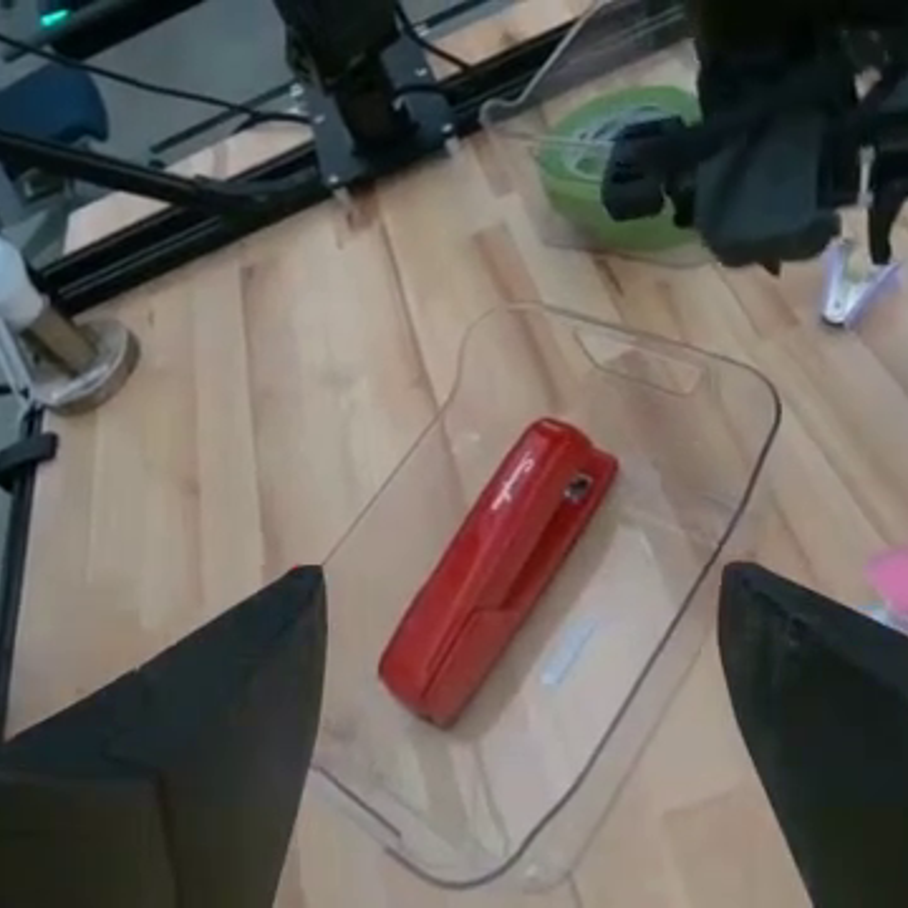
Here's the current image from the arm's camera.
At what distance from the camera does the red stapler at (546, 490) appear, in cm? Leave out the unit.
42.7
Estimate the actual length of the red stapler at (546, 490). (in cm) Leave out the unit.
16.8
